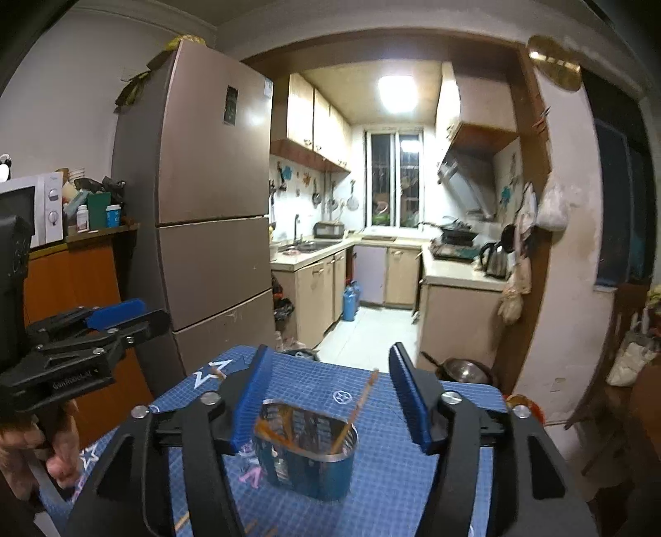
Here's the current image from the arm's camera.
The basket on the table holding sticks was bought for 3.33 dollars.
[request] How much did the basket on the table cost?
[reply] 3.33 dollars
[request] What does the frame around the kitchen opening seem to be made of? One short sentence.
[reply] It seems to be made of brown wood.
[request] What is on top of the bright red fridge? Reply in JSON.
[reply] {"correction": "the fridge is greyish-brown, not bright red", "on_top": "something yellowish with drooping leaf-like pieces"}
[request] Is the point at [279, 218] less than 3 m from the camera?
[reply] Yes.
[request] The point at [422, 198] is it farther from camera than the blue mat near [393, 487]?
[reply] Yes.
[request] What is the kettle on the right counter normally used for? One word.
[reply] Boiling
